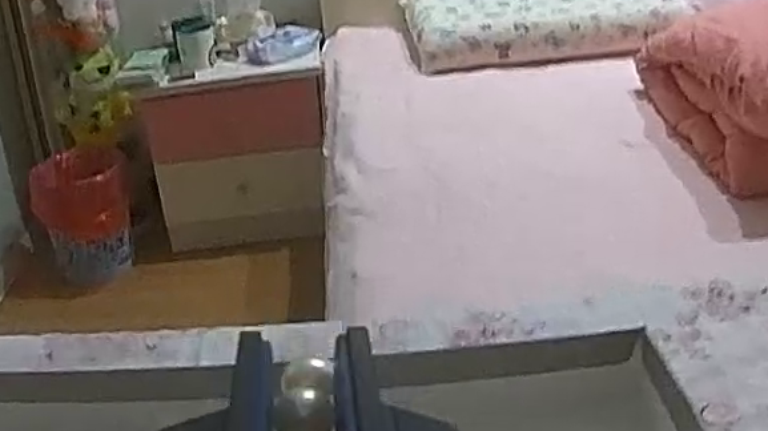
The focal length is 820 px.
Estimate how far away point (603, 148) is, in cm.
131.6
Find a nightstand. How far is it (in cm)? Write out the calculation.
Pixel: (236, 132)
Endpoints: (226, 61), (245, 243)
Size in the image = √((245 − 226)² + (243 − 61)²) = 183 px
Physical size ≈ 47.8 cm
Distance = focal length × physical size / size in the image = 820 × 47.8 / 183 = 214.2 cm
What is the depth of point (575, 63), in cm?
173.1
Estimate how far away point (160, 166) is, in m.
2.070
